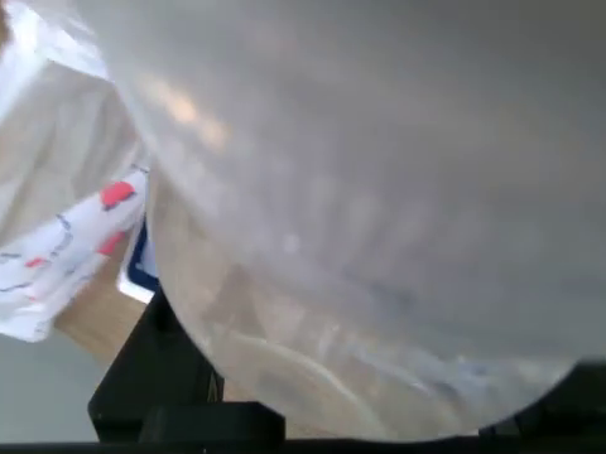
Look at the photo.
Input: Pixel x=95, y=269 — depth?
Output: Around 365mm.
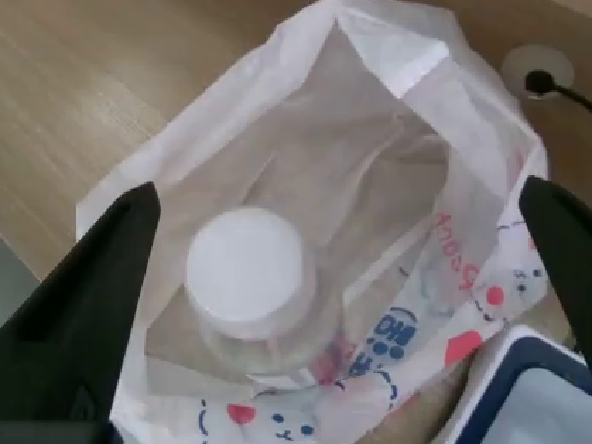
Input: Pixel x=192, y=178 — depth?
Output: Around 338mm.
